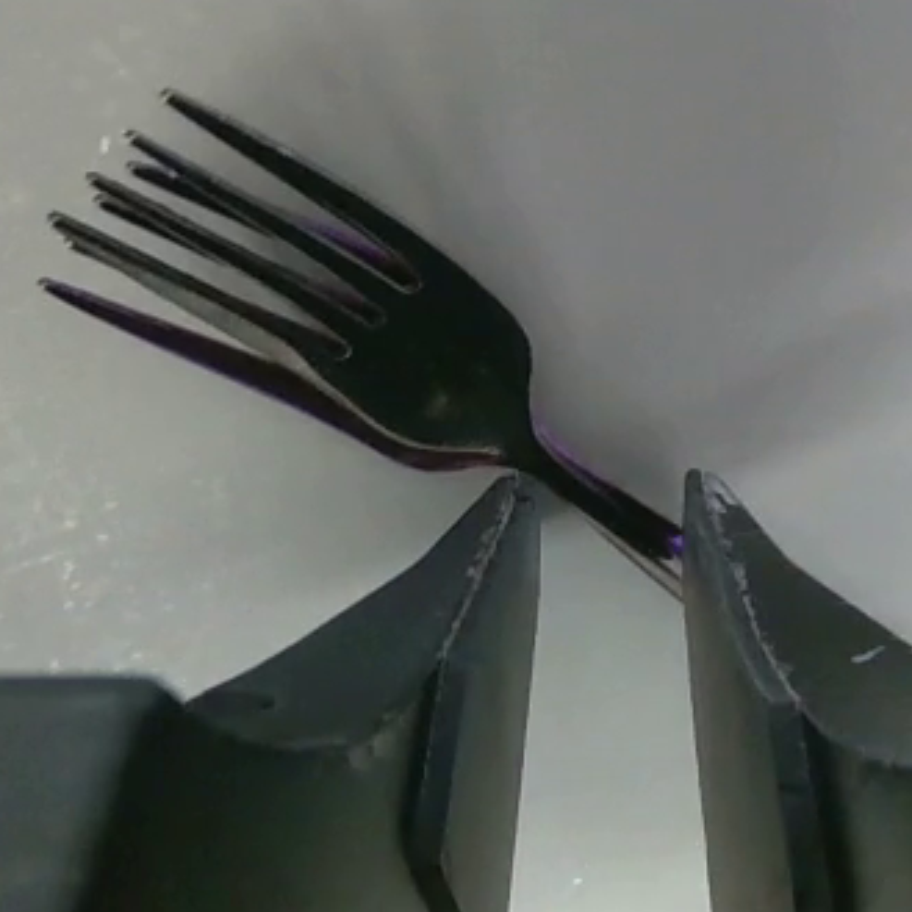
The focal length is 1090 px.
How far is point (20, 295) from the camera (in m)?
0.126
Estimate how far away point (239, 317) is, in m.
0.133
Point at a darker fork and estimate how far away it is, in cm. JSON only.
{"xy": [414, 364], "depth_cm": 13.9}
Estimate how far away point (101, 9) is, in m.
0.119
